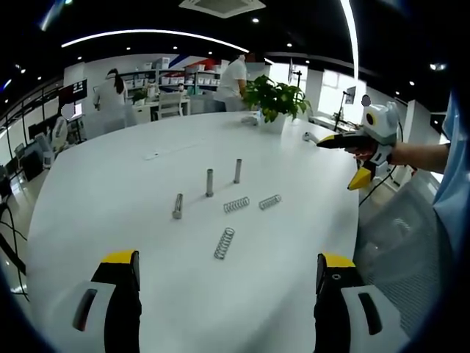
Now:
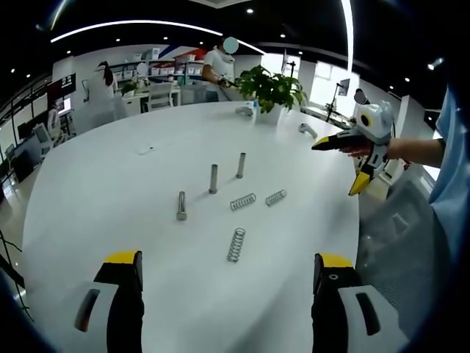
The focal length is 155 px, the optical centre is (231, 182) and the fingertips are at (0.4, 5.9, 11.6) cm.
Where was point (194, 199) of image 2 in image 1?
[191, 201]
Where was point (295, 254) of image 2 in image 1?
[285, 255]
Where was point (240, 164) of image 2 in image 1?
[237, 170]
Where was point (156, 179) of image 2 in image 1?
[158, 183]
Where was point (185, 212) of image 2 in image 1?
[181, 212]
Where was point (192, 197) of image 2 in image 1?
[189, 200]
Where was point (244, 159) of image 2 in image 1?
[240, 165]
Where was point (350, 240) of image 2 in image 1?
[347, 241]
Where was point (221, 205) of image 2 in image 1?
[216, 207]
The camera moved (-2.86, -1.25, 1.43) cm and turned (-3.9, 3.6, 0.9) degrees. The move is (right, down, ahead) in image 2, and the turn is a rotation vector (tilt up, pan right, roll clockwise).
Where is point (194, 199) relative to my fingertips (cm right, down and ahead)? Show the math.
Same point in image 1: (191, 201)
Lens distortion: small
Without the rotation = (191, 201) rotated by (3.9, -3.6, -0.9) degrees = (181, 191)
Disparity in x = 181 − 194 = -13 px
Pixels from centre = 181 − 231 = -50 px
Depth = (focal length × move right − pixels from centre × move ahead) ÷ disparity = (155 × (-2.86) − (-50) × 1.43) ÷ (-13) = (-443.3 − (-71.5)) ÷ (-13) = -371.8 ÷ (-13) = 28.6 cm
Right of the camera = (x − centre x) × depth ÷ focal length = (194 − 231) × 28.6 ÷ 155 = -6.8 cm
Down from the camera = (y − centre y) × depth ÷ focal length = (199 − 182) × 28.6 ÷ 155 = 3.1 cm
From the fingertips = (right, down, depth) − fingertips = (-6.8, 3.1, 28.6) − (0.4, 5.9, 11.6) = (-7.2, -2.8, 17.0) cm
Would closing now pinch that exact spot? no
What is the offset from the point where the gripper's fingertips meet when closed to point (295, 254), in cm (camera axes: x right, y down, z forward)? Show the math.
Same point in image 1: (285, 255)
Lens distortion: too large to triangulate
Depth ≈ 20.3 cm
Right of the camera ≈ 9.7 cm
Down from the camera ≈ 10.8 cm
From the fingertips = (right, down, depth) − fingertips = (9.7, 10.8, 20.3) − (0.4, 5.9, 11.6) = (9.3, 4.9, 8.7) cm
Would closing now pinch that exact spot? no
